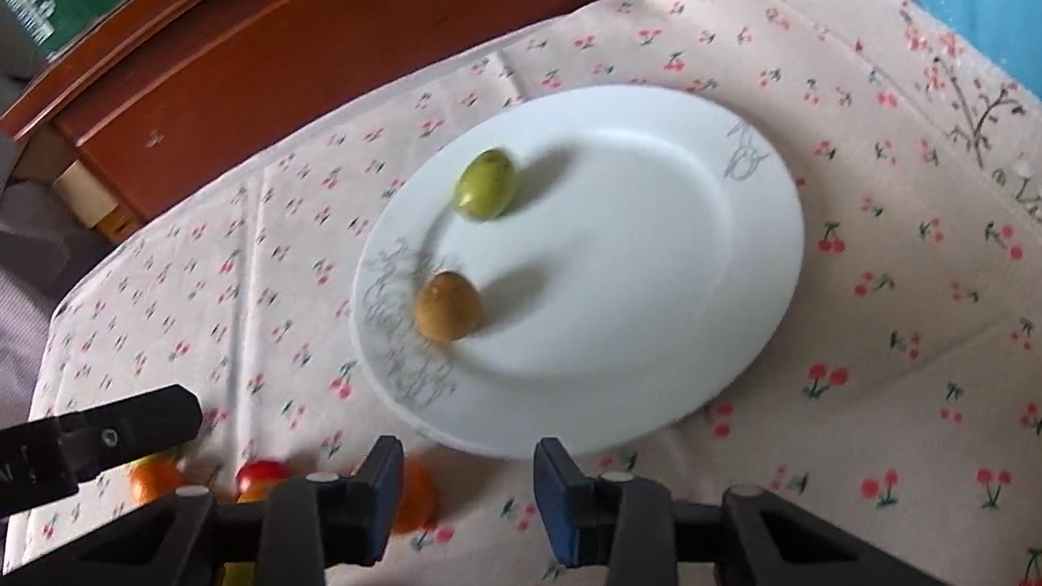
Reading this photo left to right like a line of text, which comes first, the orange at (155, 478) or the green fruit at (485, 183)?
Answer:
The orange.
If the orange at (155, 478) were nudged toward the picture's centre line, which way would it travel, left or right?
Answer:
Right.
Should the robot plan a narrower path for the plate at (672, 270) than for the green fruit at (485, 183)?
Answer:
No.
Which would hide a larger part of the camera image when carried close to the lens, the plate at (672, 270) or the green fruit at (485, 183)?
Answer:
The plate.
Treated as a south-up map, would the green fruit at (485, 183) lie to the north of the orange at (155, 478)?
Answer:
No.
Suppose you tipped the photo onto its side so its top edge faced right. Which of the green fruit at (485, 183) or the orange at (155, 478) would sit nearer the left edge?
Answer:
The orange.
